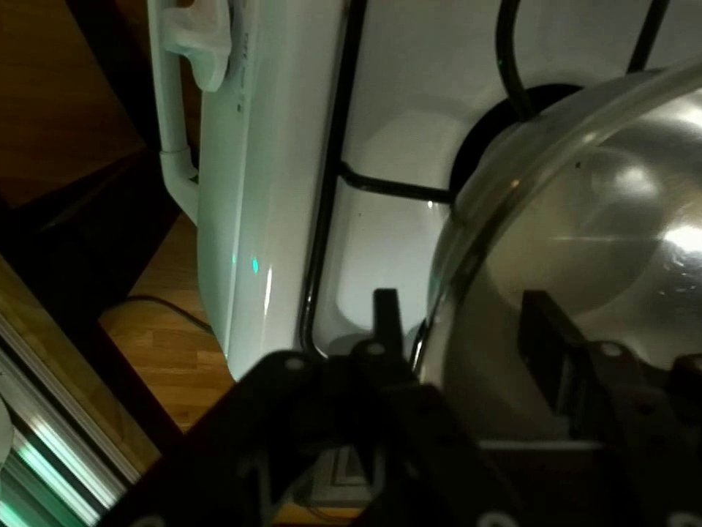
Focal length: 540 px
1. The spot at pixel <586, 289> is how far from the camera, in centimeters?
Approximately 22.3 cm
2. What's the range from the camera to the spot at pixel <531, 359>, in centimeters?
Approximately 15.8 cm
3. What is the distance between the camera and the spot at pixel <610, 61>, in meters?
Approximately 0.257 m
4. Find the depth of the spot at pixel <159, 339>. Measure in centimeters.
Approximately 130.1 cm
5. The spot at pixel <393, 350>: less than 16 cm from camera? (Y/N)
Y
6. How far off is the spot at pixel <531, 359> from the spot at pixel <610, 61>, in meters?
Approximately 0.175 m
